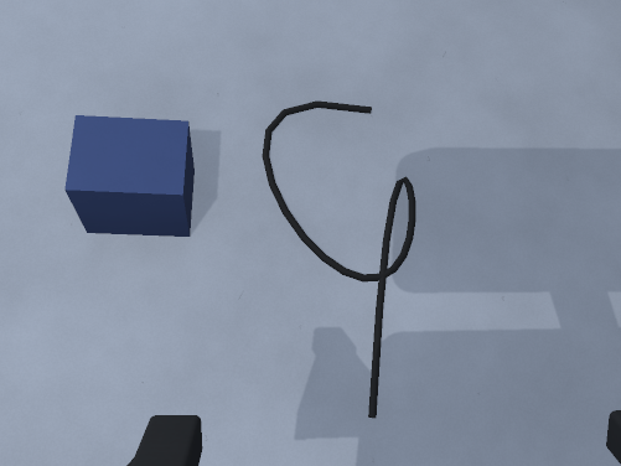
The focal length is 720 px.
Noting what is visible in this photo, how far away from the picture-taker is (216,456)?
10.42 inches

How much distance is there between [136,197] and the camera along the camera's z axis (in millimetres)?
261

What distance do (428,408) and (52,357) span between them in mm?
145

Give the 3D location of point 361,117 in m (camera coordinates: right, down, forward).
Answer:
(0.023, -0.052, 0.325)

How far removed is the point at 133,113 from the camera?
315mm

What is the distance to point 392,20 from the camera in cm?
34.7

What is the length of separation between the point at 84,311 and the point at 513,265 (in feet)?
0.576

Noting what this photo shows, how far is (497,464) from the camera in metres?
0.273

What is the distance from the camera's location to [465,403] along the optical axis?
0.921 ft

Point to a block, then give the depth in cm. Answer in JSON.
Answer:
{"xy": [132, 175], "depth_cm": 25.9}

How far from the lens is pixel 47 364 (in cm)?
27.1

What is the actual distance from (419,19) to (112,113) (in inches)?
5.95

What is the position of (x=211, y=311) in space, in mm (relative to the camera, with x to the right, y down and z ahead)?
(-39, 31, 285)

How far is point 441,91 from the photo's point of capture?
33.4 centimetres
